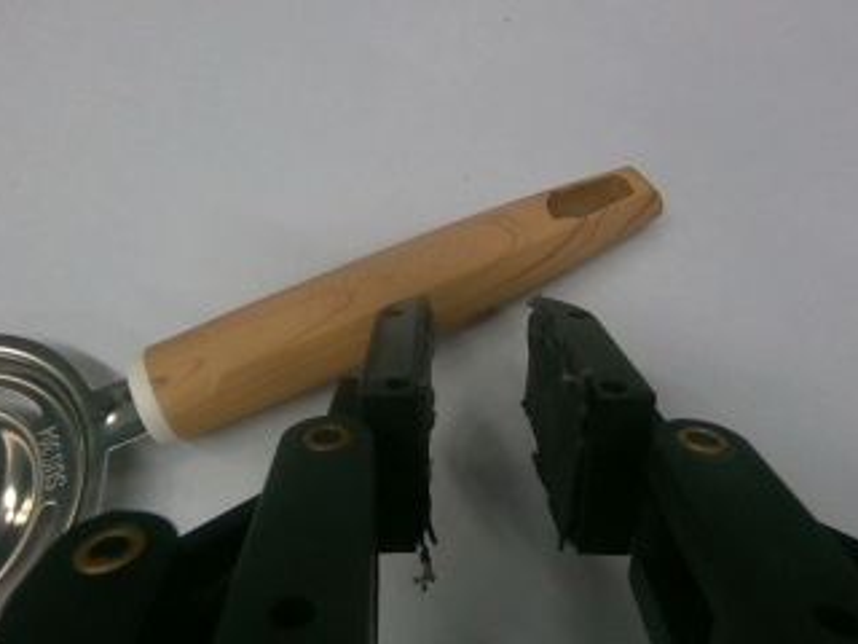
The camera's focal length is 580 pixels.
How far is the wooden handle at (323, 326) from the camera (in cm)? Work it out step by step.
Physical size ≈ 12.0 cm
Endpoints: (137, 406), (650, 187)
Apparent size = √((650 − 137)² + (406 − 187)²) = 558 px
Depth = focal length × physical size / apparent size = 580 × 12.0 / 558 = 12.5 cm
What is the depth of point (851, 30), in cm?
18.3
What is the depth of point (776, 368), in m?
0.13
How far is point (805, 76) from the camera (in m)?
0.17
